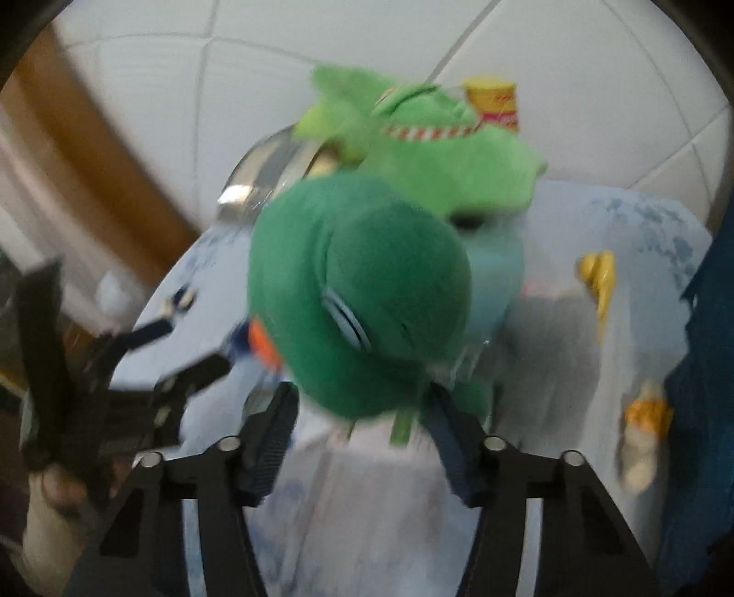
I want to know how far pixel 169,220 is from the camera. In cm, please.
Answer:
around 66 centimeters
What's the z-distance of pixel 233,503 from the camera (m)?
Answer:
around 0.05 meters
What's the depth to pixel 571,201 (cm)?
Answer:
around 34 centimeters
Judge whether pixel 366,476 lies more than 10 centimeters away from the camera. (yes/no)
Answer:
yes
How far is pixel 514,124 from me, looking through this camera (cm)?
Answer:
around 25 centimeters
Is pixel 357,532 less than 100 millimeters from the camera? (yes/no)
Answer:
no
